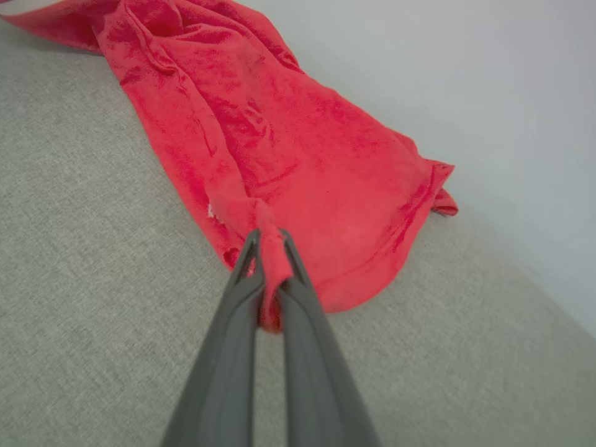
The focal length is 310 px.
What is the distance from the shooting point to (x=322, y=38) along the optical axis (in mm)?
422

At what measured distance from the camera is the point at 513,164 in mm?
382

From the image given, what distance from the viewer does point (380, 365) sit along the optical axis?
0.192 metres

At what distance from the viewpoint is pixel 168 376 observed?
150 mm

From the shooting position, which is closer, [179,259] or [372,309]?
[179,259]

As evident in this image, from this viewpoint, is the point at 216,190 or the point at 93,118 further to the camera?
the point at 93,118

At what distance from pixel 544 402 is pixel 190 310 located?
0.841 feet

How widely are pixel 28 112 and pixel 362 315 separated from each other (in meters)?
0.265

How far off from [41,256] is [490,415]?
291 mm

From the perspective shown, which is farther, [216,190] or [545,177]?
[545,177]

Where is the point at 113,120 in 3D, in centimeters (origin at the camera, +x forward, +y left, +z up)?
(20.4, 13.3, 7.5)

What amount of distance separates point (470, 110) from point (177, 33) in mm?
330

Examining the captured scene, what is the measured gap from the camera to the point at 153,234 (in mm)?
178

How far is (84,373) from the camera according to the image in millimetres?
138

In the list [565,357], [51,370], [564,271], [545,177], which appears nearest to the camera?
[51,370]

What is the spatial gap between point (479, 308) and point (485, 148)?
229 millimetres

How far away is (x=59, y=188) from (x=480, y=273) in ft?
1.044

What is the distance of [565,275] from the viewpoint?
16.69 inches

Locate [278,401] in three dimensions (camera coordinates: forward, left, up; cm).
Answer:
(16.3, 1.1, -9.5)

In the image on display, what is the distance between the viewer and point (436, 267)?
0.814 ft

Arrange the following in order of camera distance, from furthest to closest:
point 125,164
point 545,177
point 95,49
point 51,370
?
point 545,177 → point 95,49 → point 125,164 → point 51,370

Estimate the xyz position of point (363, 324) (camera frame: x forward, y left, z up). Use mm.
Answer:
(201, -41, -64)

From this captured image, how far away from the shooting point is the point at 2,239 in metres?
0.148
